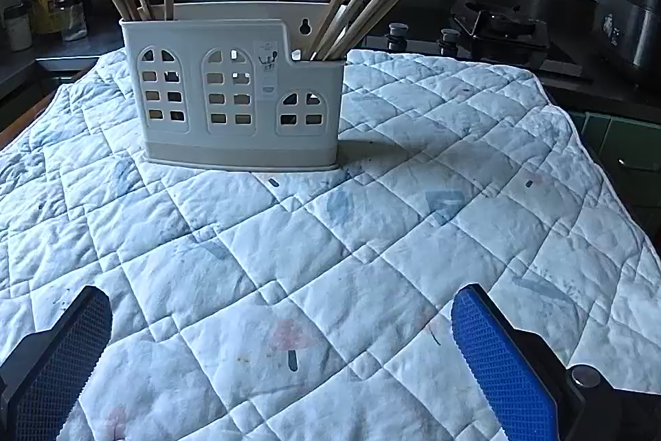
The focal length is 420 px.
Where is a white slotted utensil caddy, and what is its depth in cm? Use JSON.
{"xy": [224, 95], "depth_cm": 35.5}
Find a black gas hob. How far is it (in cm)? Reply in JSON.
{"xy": [484, 33], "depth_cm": 81.9}
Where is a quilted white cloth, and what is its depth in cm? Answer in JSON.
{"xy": [281, 421], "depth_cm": 20.0}
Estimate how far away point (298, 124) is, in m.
0.37
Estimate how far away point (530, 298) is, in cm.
25.7
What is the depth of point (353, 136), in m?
0.45
